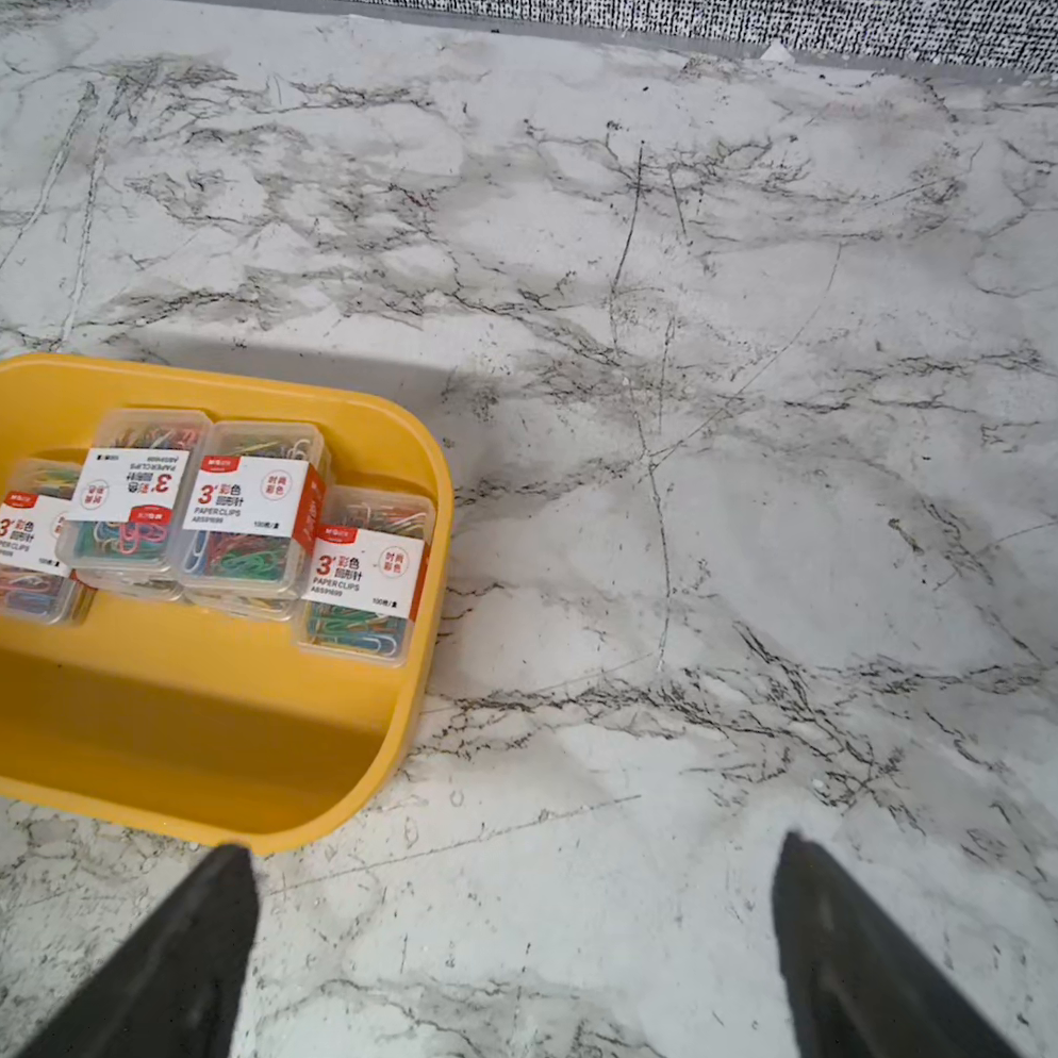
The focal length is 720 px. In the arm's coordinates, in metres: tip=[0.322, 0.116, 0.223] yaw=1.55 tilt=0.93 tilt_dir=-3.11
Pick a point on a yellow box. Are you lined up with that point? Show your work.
Yellow box: pixel (162, 718)
Spot straight below the gripper: (559, 879)
Offset right in the picture ~ -0.175 m
Offset up in the picture ~ 0.058 m
Picture right, in the arm's axes = (cos(yaw), sin(yaw)) = (cos(1.55), sin(1.55)) = (0.021, 1.000)
Picture up, in the arm's axes = (-sin(yaw), cos(yaw)) = (-1.000, 0.021)
Move = offset right * picture right + offset up * picture up = -0.175 * (0.021, 1.000) + 0.058 * (-1.000, 0.021) = (-0.062, -0.174) m
Target = tip + move = (0.322, 0.116) + (-0.062, -0.174) = (0.260, -0.058) m
Length of the move = sqrt((-0.062)**2 + (-0.174)**2) = 0.185 m
Lined up (within 0.02 m)? 0.185 >= 0.02, so no
